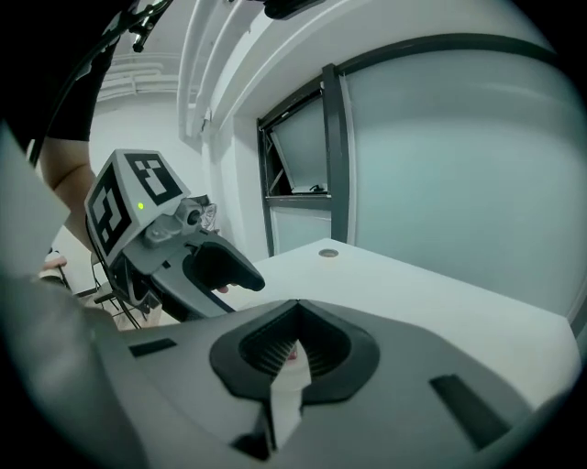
extra camera distance the surface at (258, 121) compared to the surface at (273, 274): 30.6 inches
the surface at (414, 218) distance from the surface at (258, 121): 60.7 inches
nearer the camera, the surface at (367, 259) or the surface at (189, 183): the surface at (367, 259)
greater camera distance (the surface at (414, 218), the surface at (297, 281)): the surface at (414, 218)
the surface at (389, 128) camera depth: 19.7 inches
distance from the surface at (273, 274) to the surface at (389, 128): 32.4 inches
range the surface at (297, 281) to the surface at (189, 183): 84.5 inches
